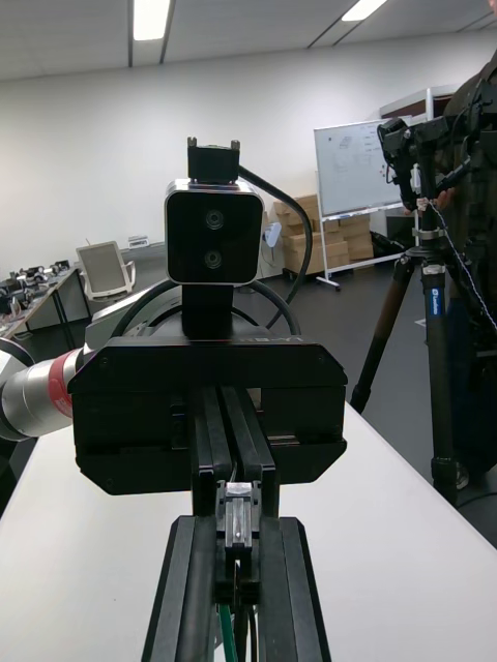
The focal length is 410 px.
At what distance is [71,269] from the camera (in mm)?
4426

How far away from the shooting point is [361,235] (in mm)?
4729

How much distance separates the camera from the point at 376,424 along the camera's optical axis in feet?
6.961

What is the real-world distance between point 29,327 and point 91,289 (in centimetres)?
115.3

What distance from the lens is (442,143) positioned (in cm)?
79.1

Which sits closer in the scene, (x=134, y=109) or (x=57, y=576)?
(x=57, y=576)

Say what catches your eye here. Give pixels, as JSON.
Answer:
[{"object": "green wire", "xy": [225, 626]}]

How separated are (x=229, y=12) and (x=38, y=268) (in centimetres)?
321.7

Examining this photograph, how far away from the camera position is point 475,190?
0.753 metres

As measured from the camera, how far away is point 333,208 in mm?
4479

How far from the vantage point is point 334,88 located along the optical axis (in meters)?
4.780

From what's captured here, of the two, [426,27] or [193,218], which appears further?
[426,27]

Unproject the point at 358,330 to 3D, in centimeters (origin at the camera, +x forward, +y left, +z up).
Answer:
(334.4, -95.2, 1.4)

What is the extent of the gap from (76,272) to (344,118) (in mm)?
3655

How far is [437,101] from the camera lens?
4502mm

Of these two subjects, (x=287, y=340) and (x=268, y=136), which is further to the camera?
(x=268, y=136)

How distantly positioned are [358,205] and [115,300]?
2905 mm

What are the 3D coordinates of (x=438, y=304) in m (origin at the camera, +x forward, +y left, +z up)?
(0.884, -0.427, 0.060)
